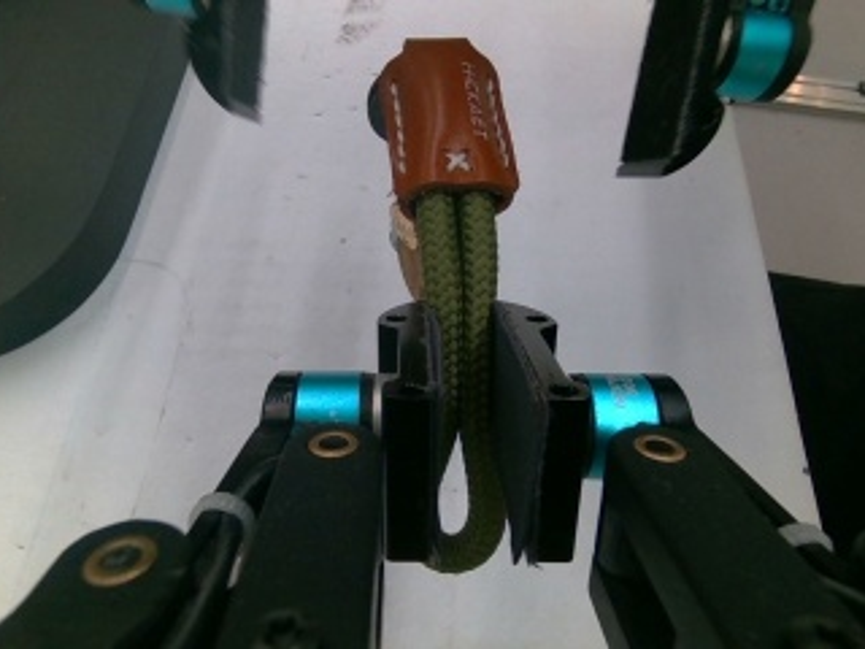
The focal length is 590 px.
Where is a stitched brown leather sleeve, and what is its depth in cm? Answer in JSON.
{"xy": [439, 87], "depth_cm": 9.6}
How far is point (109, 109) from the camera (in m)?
0.312
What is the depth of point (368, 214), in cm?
28.6
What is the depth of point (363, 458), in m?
0.064
